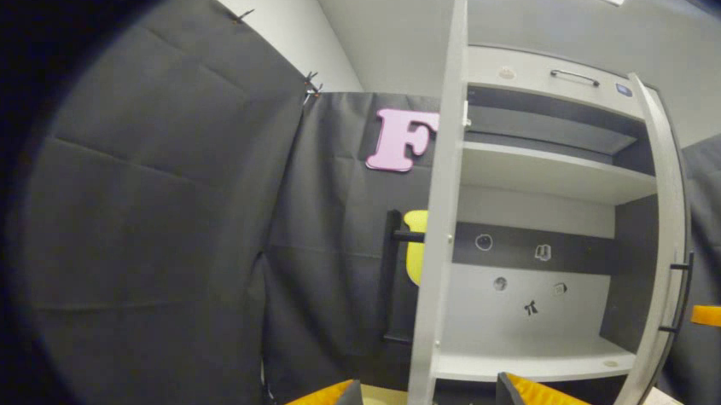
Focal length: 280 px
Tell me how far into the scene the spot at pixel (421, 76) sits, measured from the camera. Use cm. Around 259.9 centimetres.
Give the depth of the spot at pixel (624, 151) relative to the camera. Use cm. Around 50.6 centimetres.
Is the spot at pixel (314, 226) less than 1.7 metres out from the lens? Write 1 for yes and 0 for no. 1
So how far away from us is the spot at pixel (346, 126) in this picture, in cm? Around 119.0 centimetres.
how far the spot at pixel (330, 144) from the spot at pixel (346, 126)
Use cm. Around 12.2 centimetres.
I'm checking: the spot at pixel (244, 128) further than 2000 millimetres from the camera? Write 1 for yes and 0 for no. 0
